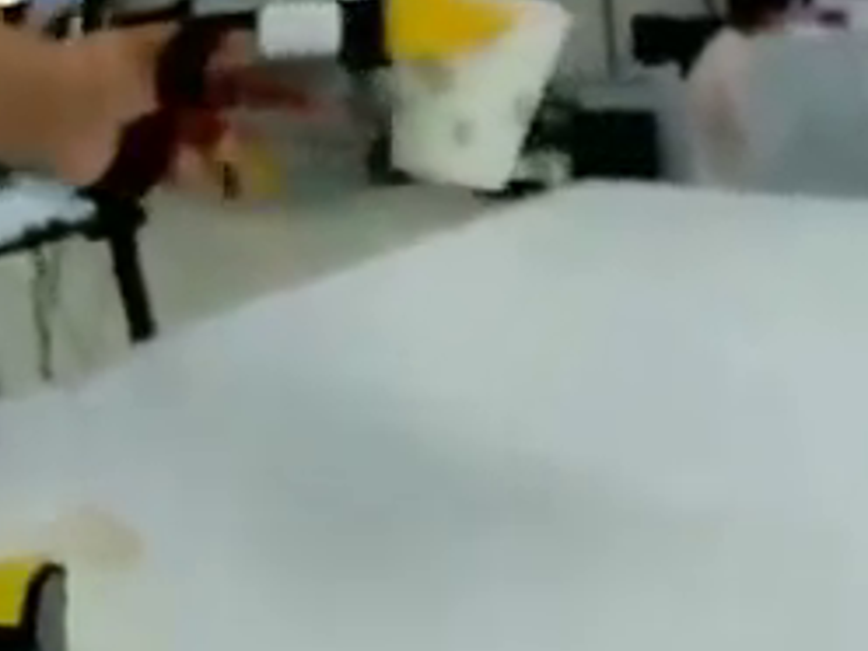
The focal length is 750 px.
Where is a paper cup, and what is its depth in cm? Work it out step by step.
Location: (467, 110)
Edges: (416, 64), (537, 111)
Apparent size = √((537 - 416)² + (111 - 64)²) = 130 px
Actual size ≈ 5.5 cm
Distance from the camera = focal length × actual size / apparent size = 750 × 5.5 / 130 = 31.7 cm
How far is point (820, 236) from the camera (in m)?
0.859
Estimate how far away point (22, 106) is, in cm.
26.9
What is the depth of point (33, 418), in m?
0.546
